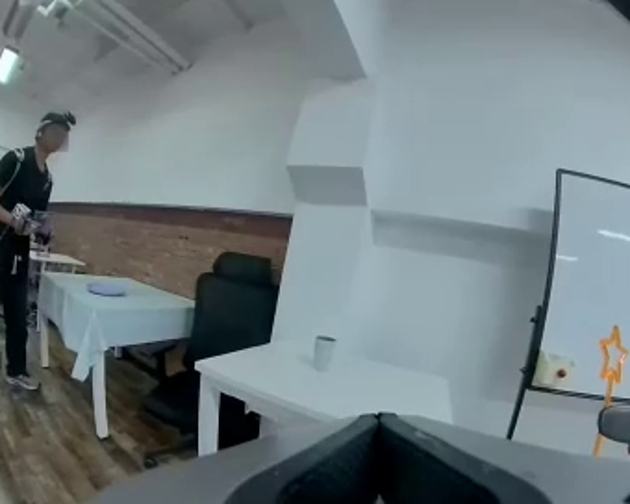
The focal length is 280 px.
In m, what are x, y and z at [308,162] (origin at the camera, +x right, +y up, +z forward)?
(-0.038, 0.434, 1.347)

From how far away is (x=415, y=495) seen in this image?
6.8cm

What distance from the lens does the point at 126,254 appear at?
2.579 m

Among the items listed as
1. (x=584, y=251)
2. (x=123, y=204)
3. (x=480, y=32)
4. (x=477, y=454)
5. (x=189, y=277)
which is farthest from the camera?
(x=123, y=204)

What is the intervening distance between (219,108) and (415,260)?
1.851 metres

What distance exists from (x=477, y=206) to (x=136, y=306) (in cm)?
186.0

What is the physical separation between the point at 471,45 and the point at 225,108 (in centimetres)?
172.4

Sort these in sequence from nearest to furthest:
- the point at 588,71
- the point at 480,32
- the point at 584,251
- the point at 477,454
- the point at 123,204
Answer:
1. the point at 477,454
2. the point at 584,251
3. the point at 588,71
4. the point at 480,32
5. the point at 123,204

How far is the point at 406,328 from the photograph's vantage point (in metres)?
1.325

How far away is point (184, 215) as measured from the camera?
223.9 cm

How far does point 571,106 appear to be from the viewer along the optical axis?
987 millimetres

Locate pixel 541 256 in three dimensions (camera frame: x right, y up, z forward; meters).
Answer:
(1.088, 0.001, 1.082)

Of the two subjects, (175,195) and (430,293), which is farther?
(175,195)

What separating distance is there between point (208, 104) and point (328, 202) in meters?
1.509

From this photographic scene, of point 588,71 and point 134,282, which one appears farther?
point 134,282

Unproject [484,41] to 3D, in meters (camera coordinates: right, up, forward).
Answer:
(0.906, 1.260, 1.245)

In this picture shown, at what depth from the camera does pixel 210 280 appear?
1639 millimetres

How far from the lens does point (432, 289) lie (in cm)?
130.1

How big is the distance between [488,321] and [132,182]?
3031mm

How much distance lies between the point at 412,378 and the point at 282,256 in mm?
1067

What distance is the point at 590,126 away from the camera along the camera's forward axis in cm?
93.2

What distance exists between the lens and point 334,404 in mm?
718
